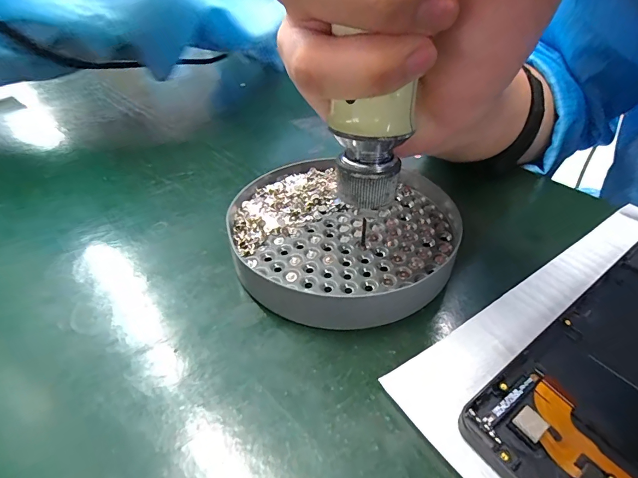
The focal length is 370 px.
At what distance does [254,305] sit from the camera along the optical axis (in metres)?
0.170

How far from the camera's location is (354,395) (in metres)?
0.134

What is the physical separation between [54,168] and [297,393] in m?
0.412

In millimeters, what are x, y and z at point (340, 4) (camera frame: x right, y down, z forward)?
(6, -67, 105)

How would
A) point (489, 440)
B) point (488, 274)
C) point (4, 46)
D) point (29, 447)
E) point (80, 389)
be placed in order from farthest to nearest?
point (80, 389)
point (29, 447)
point (4, 46)
point (488, 274)
point (489, 440)

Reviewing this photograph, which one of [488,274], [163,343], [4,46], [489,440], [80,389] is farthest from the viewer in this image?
[80,389]

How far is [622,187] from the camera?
0.277 m

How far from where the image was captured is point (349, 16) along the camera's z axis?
0.351 ft

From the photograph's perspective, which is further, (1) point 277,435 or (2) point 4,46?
(2) point 4,46

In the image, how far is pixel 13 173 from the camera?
39.9cm

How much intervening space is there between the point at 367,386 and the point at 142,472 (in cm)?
7.7

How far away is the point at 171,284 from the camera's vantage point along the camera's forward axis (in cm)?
18.2

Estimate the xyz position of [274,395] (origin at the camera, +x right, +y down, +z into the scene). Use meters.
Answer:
(-0.016, 0.056, 0.136)

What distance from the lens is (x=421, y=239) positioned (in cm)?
18.6

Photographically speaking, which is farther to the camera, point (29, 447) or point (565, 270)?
point (29, 447)

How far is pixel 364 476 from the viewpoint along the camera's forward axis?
114 mm

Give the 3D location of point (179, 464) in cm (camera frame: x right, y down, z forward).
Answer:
(-4.3, 7.0, 12.0)

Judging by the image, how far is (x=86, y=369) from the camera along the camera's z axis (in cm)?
45.6

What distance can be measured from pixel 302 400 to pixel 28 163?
41.8cm

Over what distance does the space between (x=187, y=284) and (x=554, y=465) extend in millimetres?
160

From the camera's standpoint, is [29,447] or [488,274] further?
[29,447]

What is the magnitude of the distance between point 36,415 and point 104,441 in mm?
390

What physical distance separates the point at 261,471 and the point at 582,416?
0.108 meters
